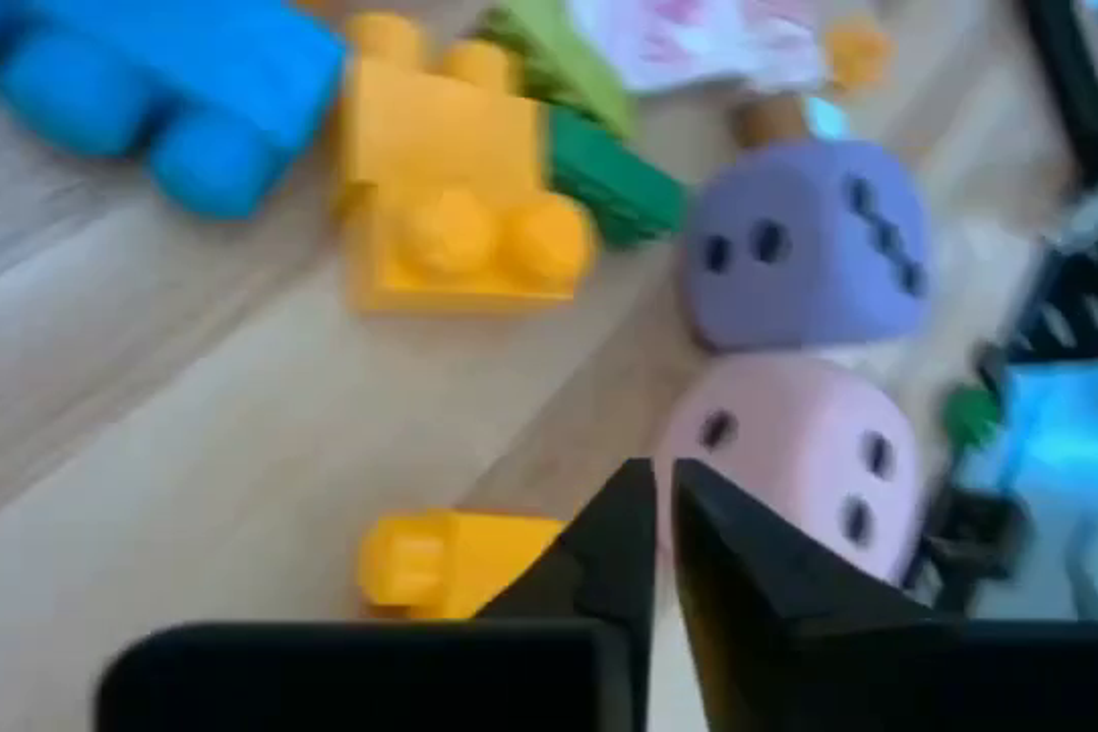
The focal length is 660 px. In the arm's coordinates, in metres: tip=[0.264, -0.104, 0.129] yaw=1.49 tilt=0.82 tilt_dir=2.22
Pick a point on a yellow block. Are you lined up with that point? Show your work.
Yellow block: at (444, 564)
Spot straight below the gripper: (386, 483)
Gap right in the image ≈ 0.007 m
Gap up in the image ≈ -0.024 m
Image right, in the arm's axes = (cos(yaw), sin(yaw)) = (cos(1.49), sin(1.49)) = (0.081, 0.997)
Image up, in the arm's axes = (-sin(yaw), cos(yaw)) = (-0.997, 0.081)
Move = gap right × image right + gap up × image up = 0.007 × (0.081, 0.997) + (-0.024) × (-0.997, 0.081) = (0.024, 0.005) m
Goal = tip + move = (0.264, -0.104) + (0.024, 0.005) = (0.288, -0.099) m
Length of the move = √(0.024² + 0.005²) = 0.025 m
Lined up (within 0.02 m)? 0.025 ≥ 0.02, so no
